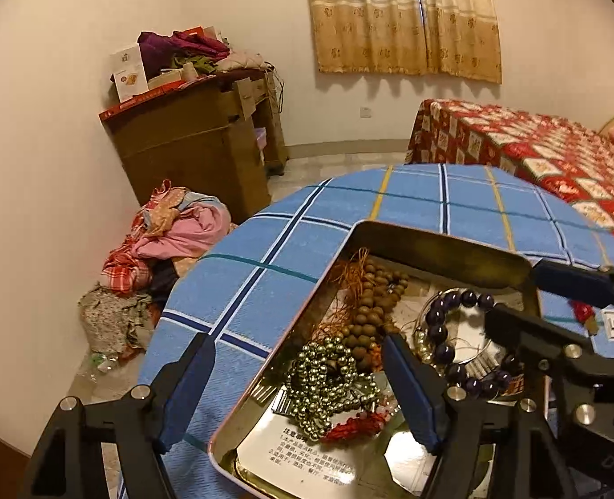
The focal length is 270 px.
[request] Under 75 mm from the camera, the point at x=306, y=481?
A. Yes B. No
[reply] B
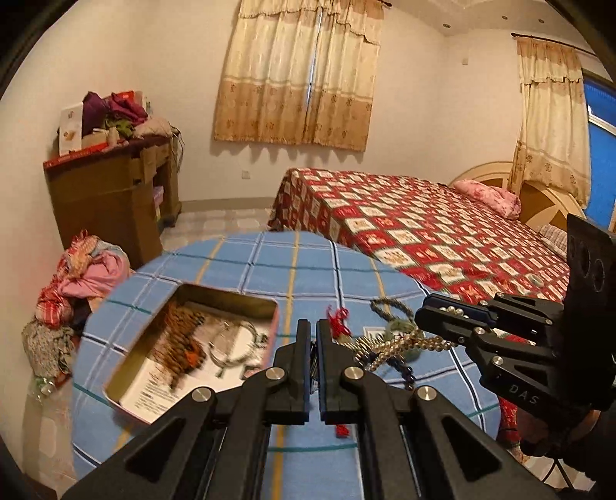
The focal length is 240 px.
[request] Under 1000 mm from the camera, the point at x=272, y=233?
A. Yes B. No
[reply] A
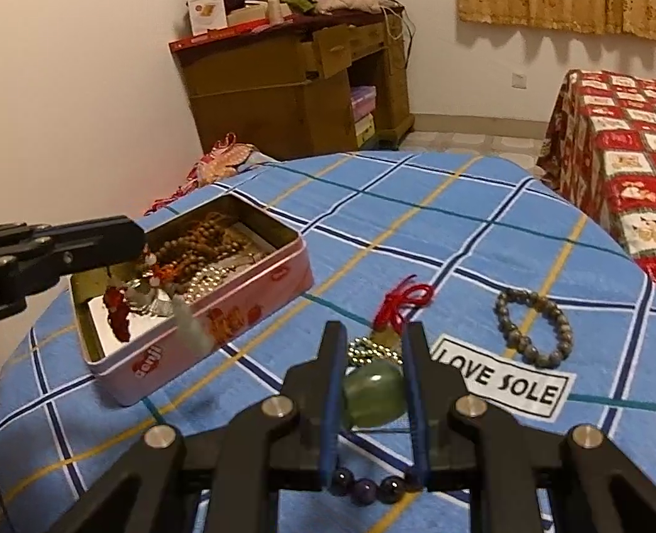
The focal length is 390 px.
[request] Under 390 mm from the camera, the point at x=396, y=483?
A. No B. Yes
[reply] B
